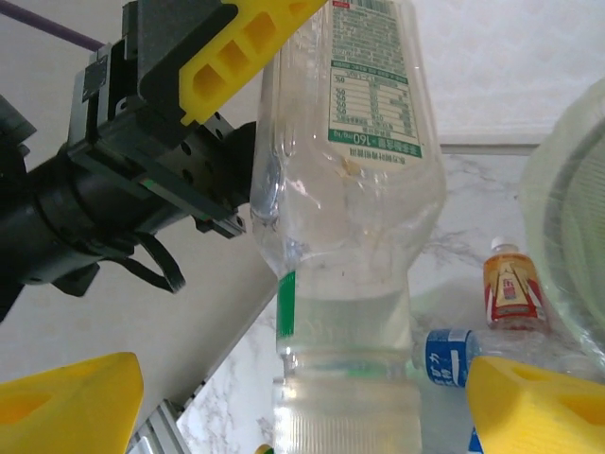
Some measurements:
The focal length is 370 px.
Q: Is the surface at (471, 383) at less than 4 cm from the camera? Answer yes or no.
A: No.
